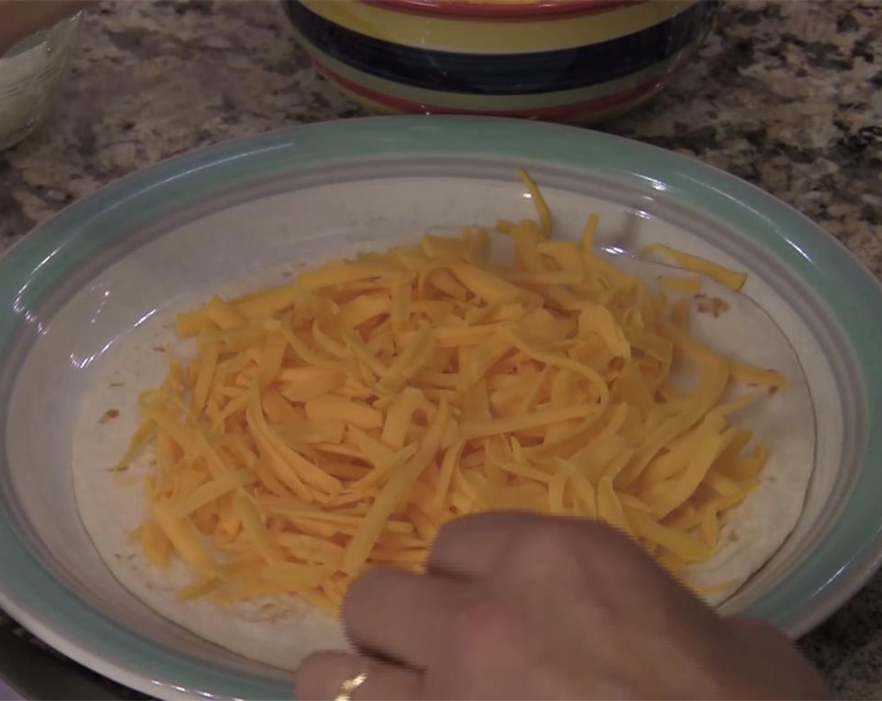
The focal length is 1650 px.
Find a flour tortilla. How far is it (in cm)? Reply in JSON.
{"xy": [305, 621], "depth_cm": 40.6}
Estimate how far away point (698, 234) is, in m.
0.50
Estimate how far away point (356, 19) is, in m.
0.52
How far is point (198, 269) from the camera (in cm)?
50.7
